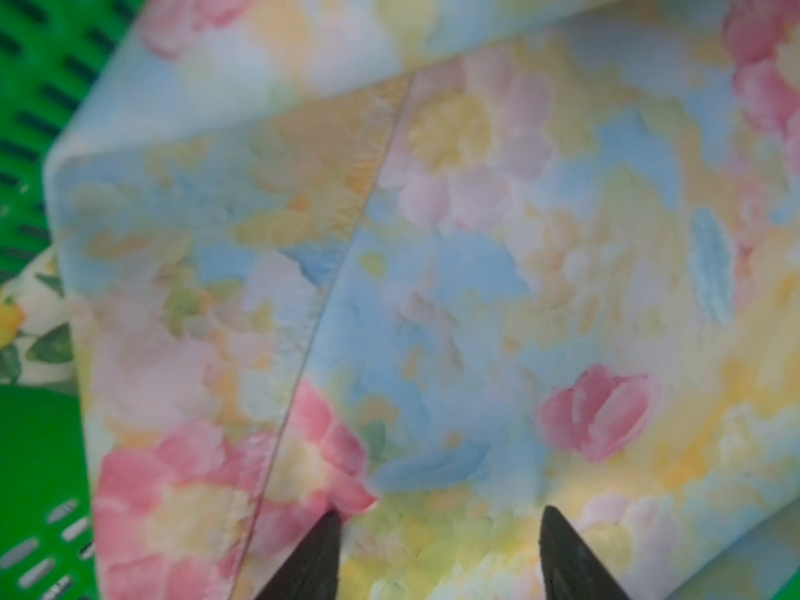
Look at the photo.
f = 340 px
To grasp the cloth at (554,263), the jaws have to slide right.
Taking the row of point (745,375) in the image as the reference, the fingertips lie below it.
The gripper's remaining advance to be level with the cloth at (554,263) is 1.3 cm.
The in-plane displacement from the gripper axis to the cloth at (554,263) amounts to 2.6 cm to the right and 6.2 cm up.
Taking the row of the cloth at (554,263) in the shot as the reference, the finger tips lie below it.
